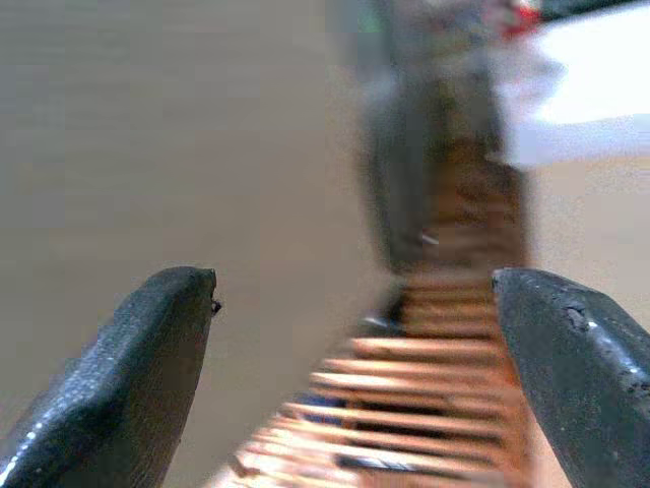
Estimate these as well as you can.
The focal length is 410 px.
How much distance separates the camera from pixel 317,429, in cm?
85.3 cm
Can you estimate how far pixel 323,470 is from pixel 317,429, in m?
0.106 m
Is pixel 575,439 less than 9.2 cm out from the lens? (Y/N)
Y
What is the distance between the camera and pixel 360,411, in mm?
820 mm
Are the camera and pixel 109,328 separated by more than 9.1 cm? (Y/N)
N
